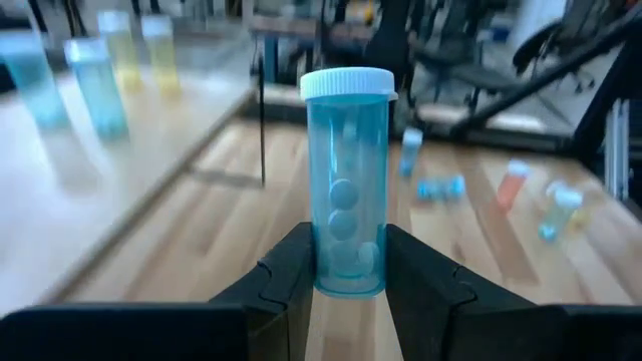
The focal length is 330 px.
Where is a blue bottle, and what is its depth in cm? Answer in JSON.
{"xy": [346, 93], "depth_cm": 8.6}
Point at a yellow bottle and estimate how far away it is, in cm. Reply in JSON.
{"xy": [156, 23], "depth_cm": 30.0}
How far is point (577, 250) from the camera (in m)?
0.385
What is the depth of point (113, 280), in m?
0.310
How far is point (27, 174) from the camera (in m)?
0.201
